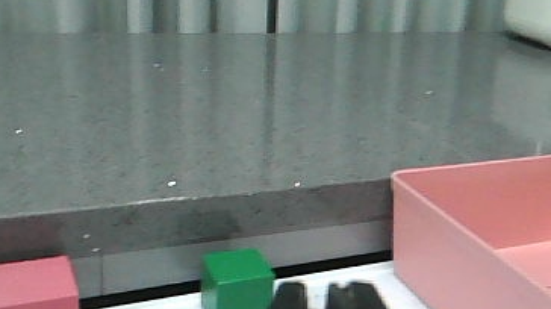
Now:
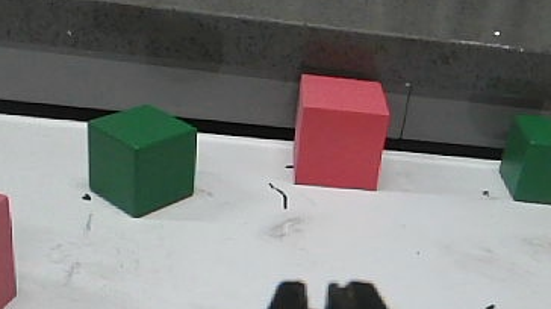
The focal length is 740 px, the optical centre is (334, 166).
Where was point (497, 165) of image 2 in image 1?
[197, 299]
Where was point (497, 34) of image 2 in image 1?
[172, 184]
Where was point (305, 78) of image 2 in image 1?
out of view
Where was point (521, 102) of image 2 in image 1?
[207, 239]
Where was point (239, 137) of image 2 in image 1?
out of view
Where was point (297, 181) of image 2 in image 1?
out of view
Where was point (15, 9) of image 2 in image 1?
out of view
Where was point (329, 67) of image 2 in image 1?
[12, 251]
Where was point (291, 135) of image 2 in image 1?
out of view
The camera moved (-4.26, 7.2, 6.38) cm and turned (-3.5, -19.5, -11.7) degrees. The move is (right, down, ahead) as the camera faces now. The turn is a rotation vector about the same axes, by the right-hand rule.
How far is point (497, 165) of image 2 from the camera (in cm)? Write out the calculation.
In image 1: (197, 299)
Lens distortion: small
Corrected for the turn = (197, 299) rotated by (3.5, 19.5, 11.7) degrees = (431, 247)
Shift in y = 247 - 165 = 82 px
Pixels from centre = 247 - 166 = 81 px
Depth = (focal length * move down - pixels from centre * move ahead) / shift = (740 * 7.2 - 81 * 6.38) / 82 = (5328 - 516.78) / 82 = 4811.22 / 82 = 58.7 cm
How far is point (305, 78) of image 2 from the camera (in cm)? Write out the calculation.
In image 1: out of view, so can't triangulate
Depth: about 53.9 cm
